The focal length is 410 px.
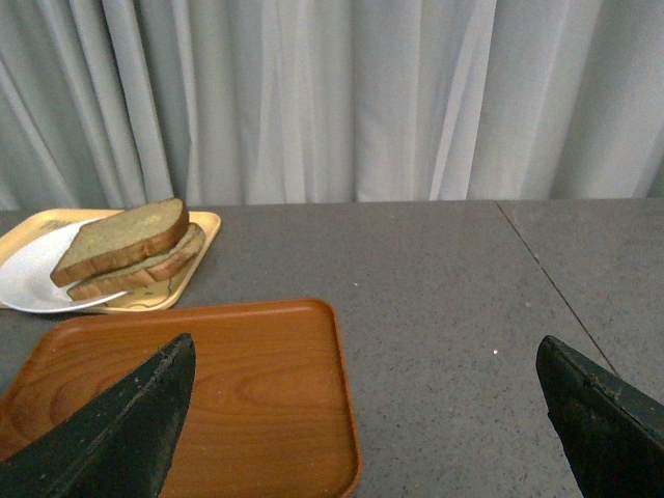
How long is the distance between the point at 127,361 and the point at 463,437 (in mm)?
323

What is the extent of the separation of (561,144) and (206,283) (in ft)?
1.95

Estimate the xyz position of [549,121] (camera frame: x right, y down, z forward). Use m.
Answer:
(0.333, -0.202, 0.628)

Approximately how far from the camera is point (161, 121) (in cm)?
62.4

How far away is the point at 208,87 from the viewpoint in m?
0.59

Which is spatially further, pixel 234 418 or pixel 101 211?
pixel 101 211

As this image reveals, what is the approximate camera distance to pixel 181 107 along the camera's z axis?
1.987 ft

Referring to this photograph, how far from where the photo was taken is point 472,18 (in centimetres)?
50.8

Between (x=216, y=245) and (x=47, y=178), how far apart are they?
0.32 meters

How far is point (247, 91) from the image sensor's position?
582 millimetres

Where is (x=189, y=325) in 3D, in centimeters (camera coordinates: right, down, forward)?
(-15.6, 7.8, 45.0)

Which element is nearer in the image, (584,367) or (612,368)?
(584,367)

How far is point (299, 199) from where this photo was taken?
69.0 centimetres

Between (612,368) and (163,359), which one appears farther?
(612,368)

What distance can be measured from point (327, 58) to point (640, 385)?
53.5cm

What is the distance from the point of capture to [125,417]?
0.231 ft

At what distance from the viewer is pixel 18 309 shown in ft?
1.57
